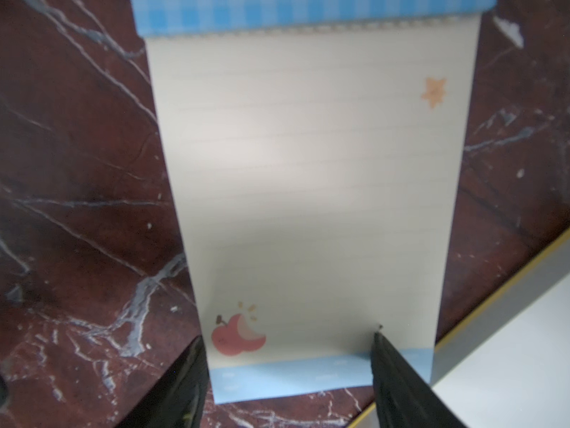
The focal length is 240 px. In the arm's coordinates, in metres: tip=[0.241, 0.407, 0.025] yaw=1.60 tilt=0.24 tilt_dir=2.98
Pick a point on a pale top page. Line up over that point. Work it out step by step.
Pale top page: at (313, 153)
Spot straight below the gripper: (289, 347)
Gap right in the image ≈ 0.007 m
Gap up in the image ≈ 0.070 m
Image right, in the arm's axes = (cos(yaw), sin(yaw)) = (cos(1.60), sin(1.60)) = (-0.029, 1.000)
Image up, in the arm's axes = (-sin(yaw), cos(yaw)) = (-1.000, -0.029)
Move = gap right × image right + gap up × image up = 0.007 × (-0.029, 1.000) + 0.070 × (-1.000, -0.029) = (-0.070, 0.005) m
Target = tip + move = (0.241, 0.407) + (-0.070, 0.005) = (0.171, 0.412) m
Distance to move = √((-0.070)² + 0.005²) = 0.070 m
Lined up before the move (within 0.02 m)? 0.070 ≥ 0.02, so no
